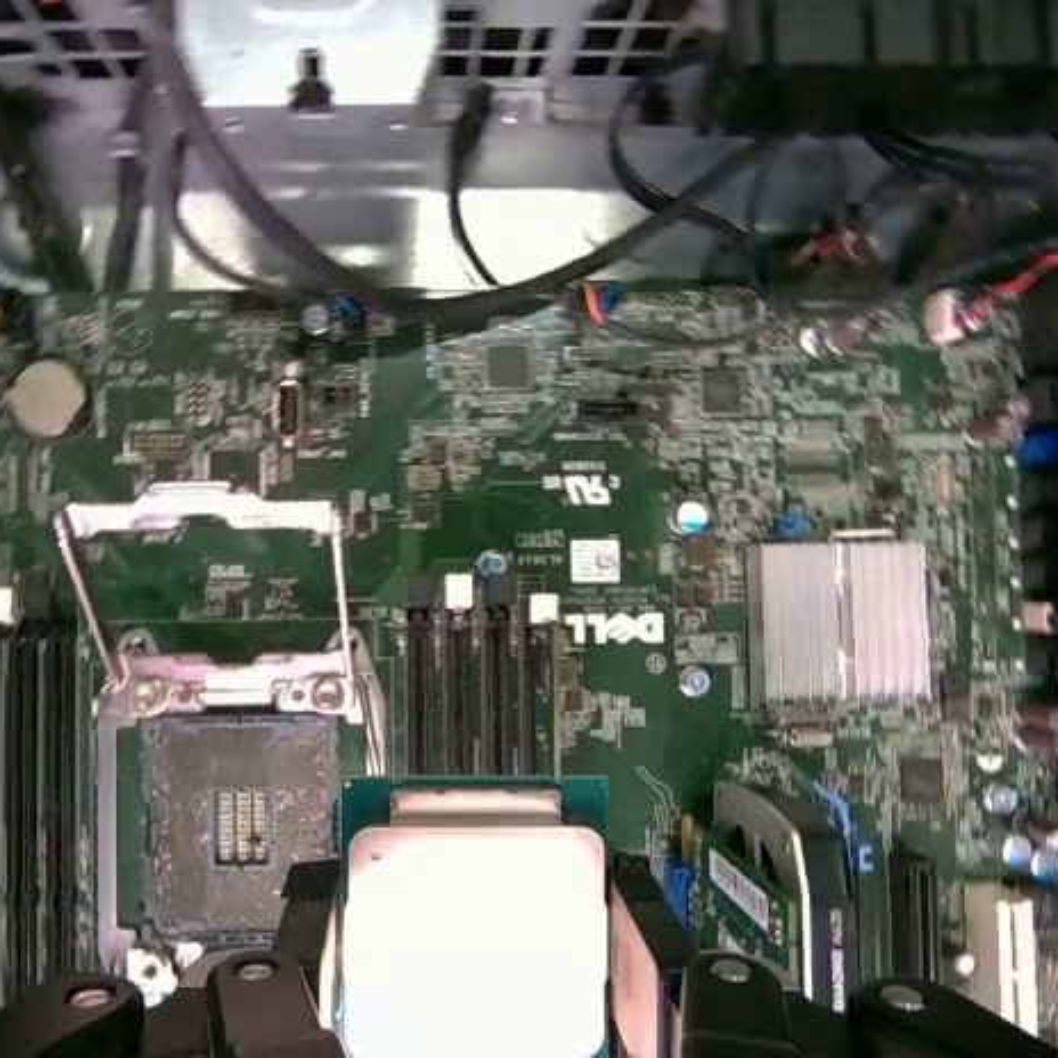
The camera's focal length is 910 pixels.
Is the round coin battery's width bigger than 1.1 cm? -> Yes
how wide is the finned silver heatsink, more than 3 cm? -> Yes
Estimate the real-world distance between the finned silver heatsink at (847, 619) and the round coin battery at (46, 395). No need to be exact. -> Approx. 22 cm
